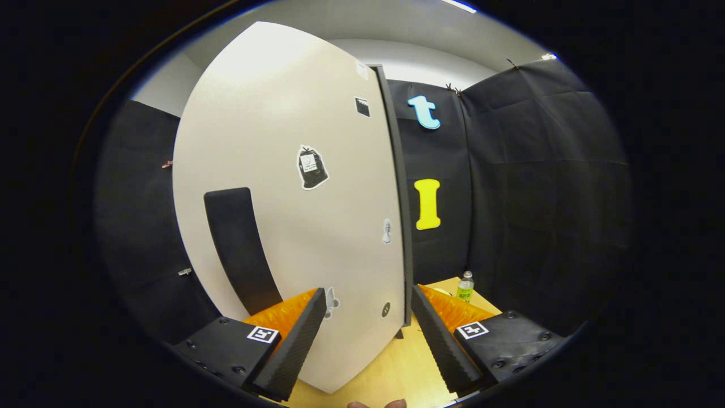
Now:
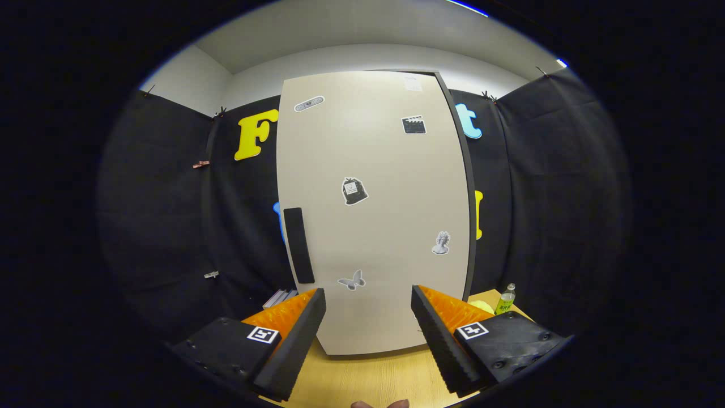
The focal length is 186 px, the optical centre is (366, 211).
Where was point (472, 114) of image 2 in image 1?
[432, 106]
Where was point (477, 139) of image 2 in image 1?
[435, 130]
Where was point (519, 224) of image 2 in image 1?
[480, 213]
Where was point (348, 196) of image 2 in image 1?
moved
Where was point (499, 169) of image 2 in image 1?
[458, 159]
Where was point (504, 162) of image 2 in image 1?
[464, 152]
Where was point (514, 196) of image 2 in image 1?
[473, 186]
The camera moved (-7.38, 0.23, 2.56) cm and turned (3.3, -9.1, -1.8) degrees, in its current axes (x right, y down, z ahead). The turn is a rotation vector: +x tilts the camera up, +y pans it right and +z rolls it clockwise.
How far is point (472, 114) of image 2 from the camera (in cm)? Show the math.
Match in image 1: (432, 106)
Lens distortion: too large to triangulate
Depth ~ 80.0 cm
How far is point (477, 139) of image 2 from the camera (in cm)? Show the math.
Match in image 1: (435, 130)
Lens distortion: too large to triangulate
Depth ~ 81.0 cm
